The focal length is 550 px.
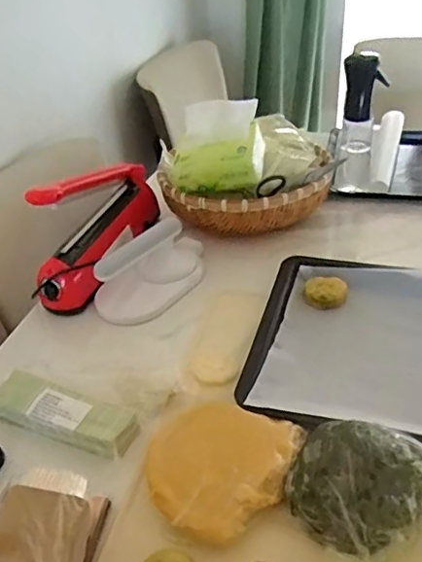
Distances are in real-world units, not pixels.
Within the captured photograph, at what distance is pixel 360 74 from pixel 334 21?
99.5cm

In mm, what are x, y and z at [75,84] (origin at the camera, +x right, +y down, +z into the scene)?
(-421, -608, 1744)

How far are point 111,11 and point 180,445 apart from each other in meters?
1.499

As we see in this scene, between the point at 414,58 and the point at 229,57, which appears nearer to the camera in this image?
the point at 414,58

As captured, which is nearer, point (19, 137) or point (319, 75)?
point (19, 137)

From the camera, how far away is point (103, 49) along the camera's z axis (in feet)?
5.730

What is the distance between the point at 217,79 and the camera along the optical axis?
1681 millimetres

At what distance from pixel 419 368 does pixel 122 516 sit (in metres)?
0.402

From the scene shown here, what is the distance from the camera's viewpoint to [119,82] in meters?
1.513

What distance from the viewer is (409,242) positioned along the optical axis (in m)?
0.895

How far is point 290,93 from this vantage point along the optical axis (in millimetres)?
1882

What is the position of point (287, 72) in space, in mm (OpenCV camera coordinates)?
(250, -680, 1844)

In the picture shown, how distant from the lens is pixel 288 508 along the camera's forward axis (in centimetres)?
52.6

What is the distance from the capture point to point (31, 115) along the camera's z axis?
5.423 feet

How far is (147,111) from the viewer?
1561mm

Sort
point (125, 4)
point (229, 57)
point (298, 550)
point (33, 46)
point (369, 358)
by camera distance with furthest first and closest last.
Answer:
1. point (229, 57)
2. point (125, 4)
3. point (33, 46)
4. point (369, 358)
5. point (298, 550)

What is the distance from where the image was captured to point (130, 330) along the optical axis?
791 mm

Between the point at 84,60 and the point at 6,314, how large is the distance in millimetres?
1094

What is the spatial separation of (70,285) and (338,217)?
0.519 metres

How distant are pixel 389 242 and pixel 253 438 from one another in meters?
0.465

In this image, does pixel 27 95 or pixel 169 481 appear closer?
pixel 169 481

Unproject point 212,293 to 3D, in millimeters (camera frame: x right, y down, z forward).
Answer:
(2, 19, 832)

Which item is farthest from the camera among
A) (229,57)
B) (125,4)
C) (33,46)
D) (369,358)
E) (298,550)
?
(229,57)
